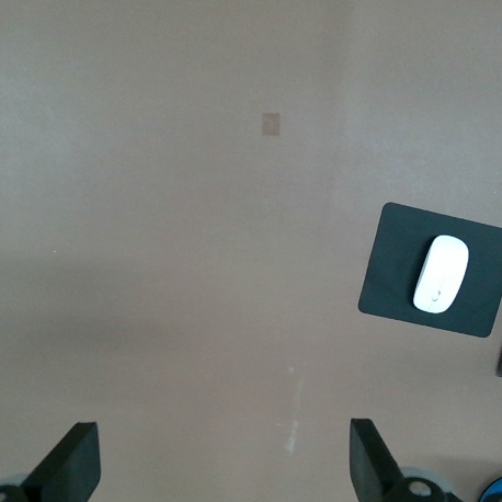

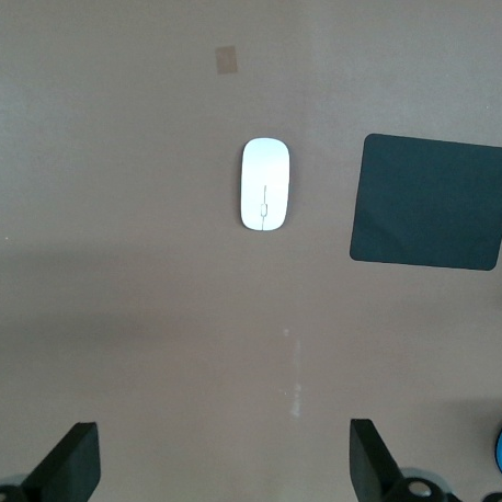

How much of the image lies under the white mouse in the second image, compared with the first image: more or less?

more

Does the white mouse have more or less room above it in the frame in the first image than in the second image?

more

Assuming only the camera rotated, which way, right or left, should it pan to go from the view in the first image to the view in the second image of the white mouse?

right

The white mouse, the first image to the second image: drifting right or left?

left

